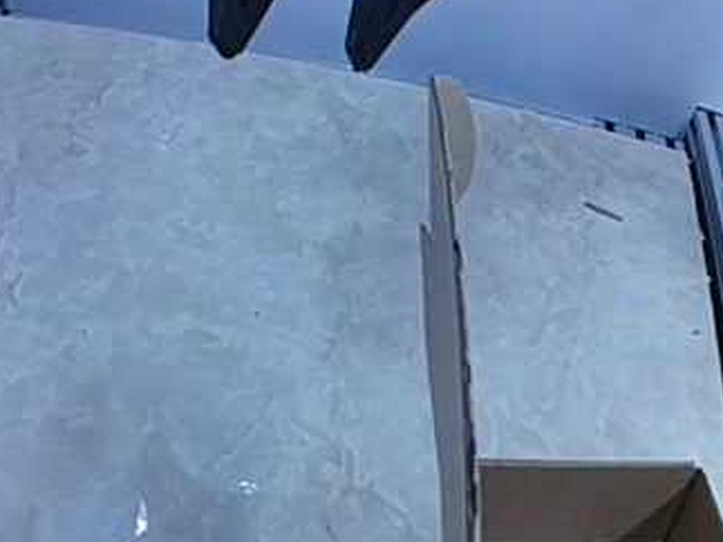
Input: Check whether the spot at pixel column 166, row 19 lies at a greater depth than the spot at pixel column 57, row 75. Reply YES or NO.
Output: YES.
Input: Compute the depth of the spot at pixel column 565, row 115 in camera coordinates. Tell me briefly.
Output: Roughly 73.7 centimetres from the viewpoint.
Input: whether the spot at pixel column 3, row 440 is farther from the viewer than the spot at pixel column 327, row 126
Reply YES or NO.
Output: NO.
Input: Of the two, the spot at pixel column 639, row 220 and the spot at pixel column 312, row 388, which is closest to the camera? Answer in a sentence.
Output: The spot at pixel column 312, row 388 is closer.
Input: Compute the norm of the vector from the spot at pixel column 639, row 220 to the spot at pixel column 3, row 440. Tell me briefly.
Output: Approximately 45.4 centimetres.
